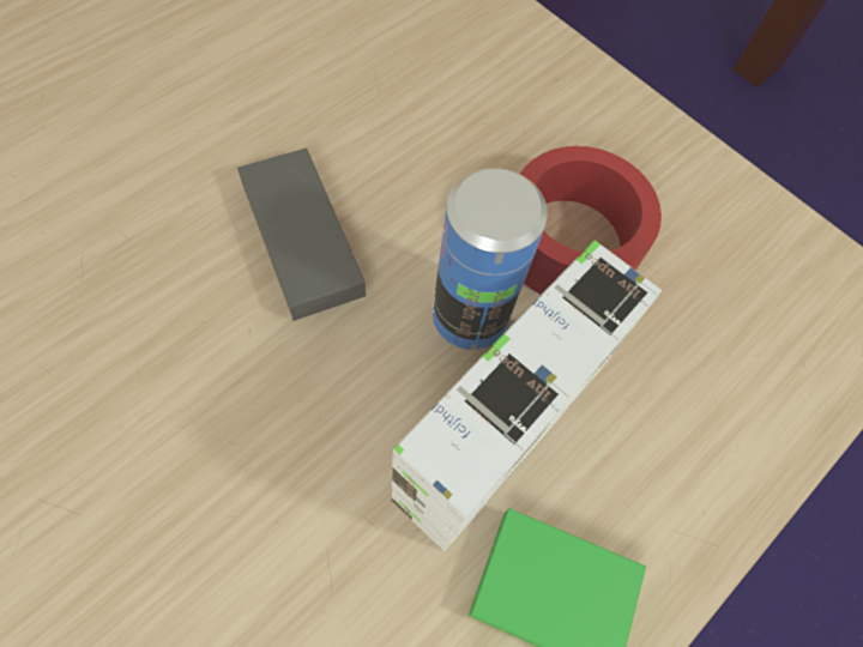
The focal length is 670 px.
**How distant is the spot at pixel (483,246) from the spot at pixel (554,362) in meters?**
0.069

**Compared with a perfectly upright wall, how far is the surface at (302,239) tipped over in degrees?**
90

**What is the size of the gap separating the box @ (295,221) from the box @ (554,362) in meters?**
0.110

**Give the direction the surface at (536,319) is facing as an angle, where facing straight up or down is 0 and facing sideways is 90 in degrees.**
0

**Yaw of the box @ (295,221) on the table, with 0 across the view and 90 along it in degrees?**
67

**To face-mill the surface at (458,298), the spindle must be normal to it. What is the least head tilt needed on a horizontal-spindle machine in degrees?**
0

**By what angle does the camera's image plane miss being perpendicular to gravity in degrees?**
26

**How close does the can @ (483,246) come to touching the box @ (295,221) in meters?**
0.047

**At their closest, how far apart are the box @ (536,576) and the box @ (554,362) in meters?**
0.012

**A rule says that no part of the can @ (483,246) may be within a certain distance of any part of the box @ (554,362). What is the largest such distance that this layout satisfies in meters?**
0.021

